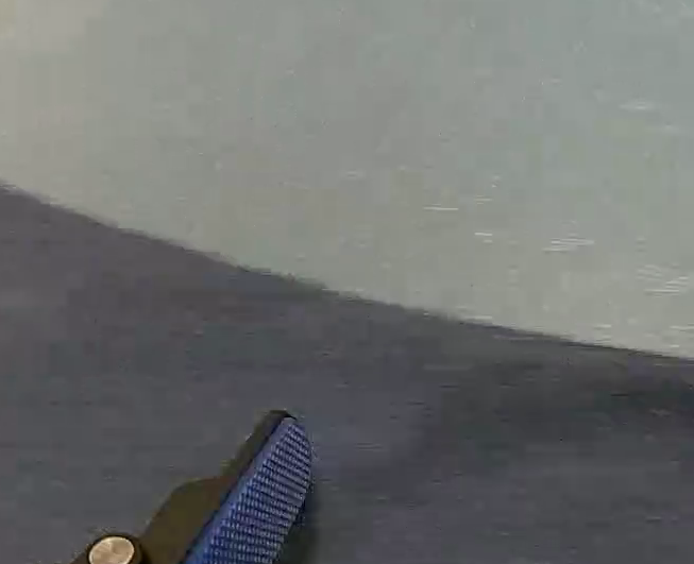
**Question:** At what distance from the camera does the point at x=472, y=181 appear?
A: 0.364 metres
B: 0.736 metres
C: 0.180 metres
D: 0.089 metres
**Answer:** C

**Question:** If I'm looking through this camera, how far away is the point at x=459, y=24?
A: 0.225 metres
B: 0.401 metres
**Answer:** A

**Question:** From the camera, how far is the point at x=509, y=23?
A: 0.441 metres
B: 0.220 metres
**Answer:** B

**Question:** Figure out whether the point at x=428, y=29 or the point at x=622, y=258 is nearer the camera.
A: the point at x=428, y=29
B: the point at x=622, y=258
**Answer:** B

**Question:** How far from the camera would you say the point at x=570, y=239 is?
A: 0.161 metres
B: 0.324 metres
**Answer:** A

